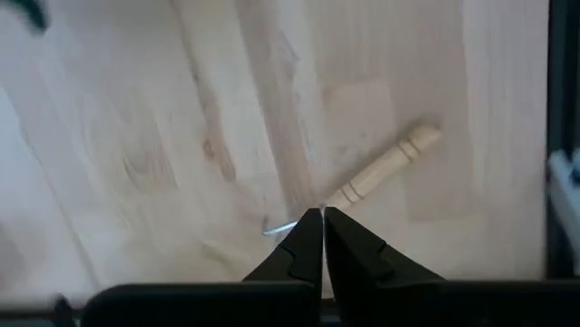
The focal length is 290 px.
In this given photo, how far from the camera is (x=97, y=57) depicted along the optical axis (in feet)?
0.784

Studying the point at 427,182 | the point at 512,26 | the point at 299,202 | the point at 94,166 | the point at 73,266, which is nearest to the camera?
the point at 512,26

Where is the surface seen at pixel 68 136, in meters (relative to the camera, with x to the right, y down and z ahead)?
(-0.206, -0.025, 0.272)

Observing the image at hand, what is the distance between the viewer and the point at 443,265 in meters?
0.235

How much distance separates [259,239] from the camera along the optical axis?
0.870ft

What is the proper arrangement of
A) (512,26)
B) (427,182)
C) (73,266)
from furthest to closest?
1. (73,266)
2. (427,182)
3. (512,26)

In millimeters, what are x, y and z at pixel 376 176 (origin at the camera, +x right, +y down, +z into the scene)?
(64, 10, 216)

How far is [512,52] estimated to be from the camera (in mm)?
177

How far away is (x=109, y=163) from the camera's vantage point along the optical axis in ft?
0.893

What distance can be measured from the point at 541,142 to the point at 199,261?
296mm

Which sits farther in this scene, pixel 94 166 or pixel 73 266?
pixel 73 266

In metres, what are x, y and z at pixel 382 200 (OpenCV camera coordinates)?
(0.072, 0.029, 0.227)

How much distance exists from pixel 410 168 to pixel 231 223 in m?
0.159

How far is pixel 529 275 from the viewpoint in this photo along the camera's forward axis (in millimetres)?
223

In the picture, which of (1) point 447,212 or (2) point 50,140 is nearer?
(1) point 447,212

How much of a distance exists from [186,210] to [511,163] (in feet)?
0.860

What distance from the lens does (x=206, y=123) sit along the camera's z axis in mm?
238

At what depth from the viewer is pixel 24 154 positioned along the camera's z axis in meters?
0.291

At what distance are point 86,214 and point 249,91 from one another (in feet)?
0.732

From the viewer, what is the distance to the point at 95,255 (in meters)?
0.319

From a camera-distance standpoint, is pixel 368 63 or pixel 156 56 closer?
pixel 368 63

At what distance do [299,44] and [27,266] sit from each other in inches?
16.14

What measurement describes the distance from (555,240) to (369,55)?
0.622 feet
